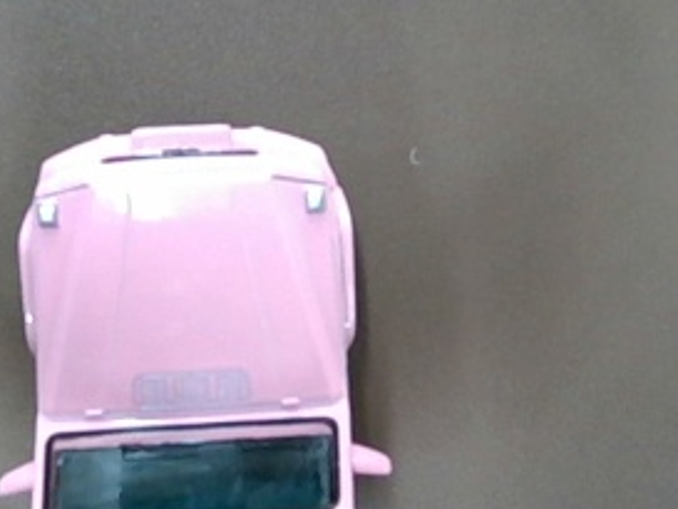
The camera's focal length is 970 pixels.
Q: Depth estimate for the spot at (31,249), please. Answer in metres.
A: approximately 0.137 metres
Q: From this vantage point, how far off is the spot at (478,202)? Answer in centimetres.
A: approximately 17.0 centimetres
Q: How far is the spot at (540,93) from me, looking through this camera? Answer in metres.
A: approximately 0.169 metres
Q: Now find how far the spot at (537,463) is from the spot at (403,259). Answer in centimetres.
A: approximately 4.6 centimetres
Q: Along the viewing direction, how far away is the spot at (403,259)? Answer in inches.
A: approximately 6.7 inches
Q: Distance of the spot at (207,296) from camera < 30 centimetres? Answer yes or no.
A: yes
